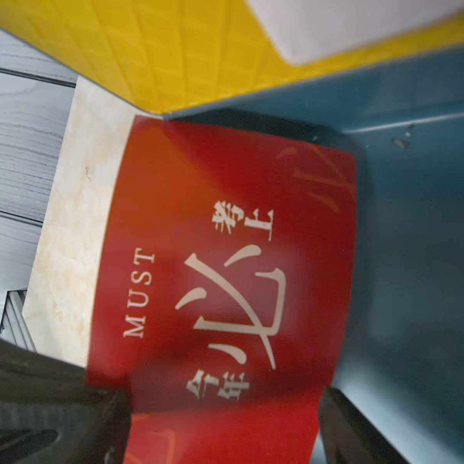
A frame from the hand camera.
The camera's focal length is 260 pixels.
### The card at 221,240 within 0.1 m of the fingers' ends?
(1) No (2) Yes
(2) Yes

